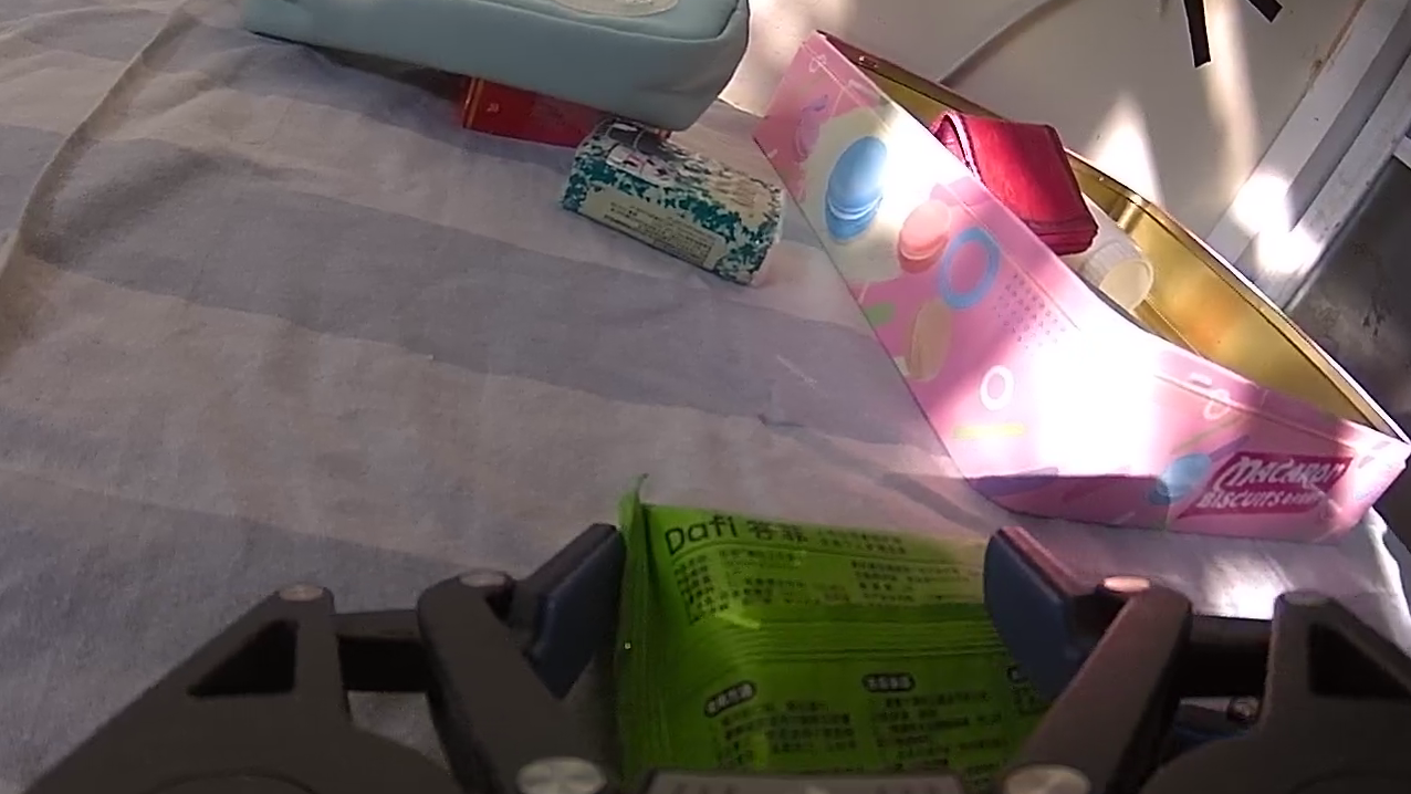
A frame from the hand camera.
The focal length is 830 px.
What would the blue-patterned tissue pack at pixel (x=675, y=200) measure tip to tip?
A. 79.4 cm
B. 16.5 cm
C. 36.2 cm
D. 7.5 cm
D
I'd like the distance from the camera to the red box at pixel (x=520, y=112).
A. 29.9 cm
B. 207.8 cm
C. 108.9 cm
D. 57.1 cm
A
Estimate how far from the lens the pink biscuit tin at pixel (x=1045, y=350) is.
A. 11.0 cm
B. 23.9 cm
B
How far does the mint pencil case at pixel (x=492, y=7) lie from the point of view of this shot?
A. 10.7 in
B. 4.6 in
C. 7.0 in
A
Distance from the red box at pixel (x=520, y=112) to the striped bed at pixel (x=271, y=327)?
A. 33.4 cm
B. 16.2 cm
B
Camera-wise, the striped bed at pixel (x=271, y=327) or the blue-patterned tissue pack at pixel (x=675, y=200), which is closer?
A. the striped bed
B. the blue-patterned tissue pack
A
